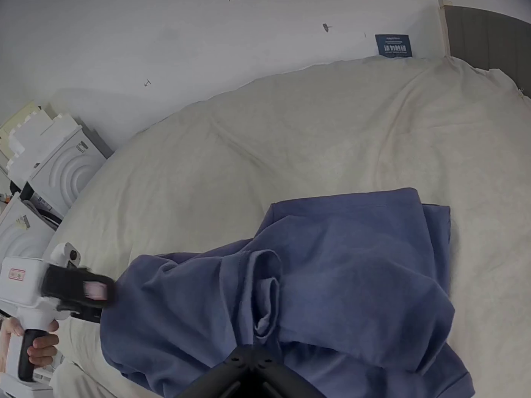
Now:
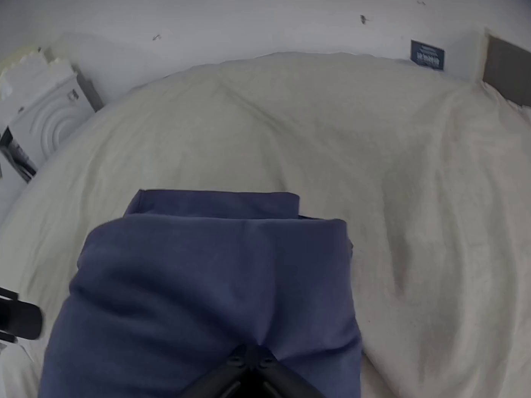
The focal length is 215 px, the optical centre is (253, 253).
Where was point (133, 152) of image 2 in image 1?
[152, 197]
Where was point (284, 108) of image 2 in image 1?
[262, 143]
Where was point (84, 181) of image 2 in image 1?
[115, 224]
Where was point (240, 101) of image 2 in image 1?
[228, 141]
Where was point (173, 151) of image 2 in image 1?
[184, 193]
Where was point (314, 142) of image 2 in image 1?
[282, 170]
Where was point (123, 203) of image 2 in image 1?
[153, 239]
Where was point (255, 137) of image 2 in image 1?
[241, 174]
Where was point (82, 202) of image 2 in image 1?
[118, 242]
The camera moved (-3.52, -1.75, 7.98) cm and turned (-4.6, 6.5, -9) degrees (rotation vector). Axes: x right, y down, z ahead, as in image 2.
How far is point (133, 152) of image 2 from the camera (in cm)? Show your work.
Match in image 1: (152, 197)
Lens distortion: too large to triangulate
Estimated depth ≈ 29.5 cm
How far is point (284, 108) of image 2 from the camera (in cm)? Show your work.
Match in image 1: (262, 143)
Lens distortion: too large to triangulate
Estimated depth ≈ 26.0 cm
